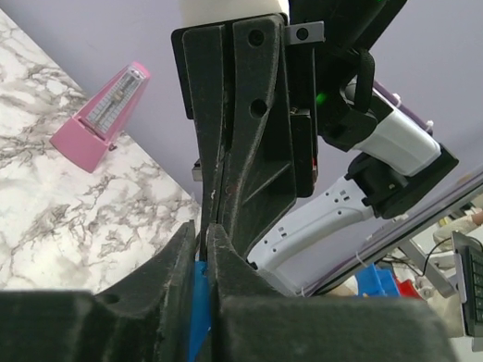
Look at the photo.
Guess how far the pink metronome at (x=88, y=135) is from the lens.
The pink metronome at (x=88, y=135) sits about 63.1 centimetres away.
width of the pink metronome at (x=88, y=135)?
Looks like 7.1 centimetres.
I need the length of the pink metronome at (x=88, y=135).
Estimated 20.7 centimetres.
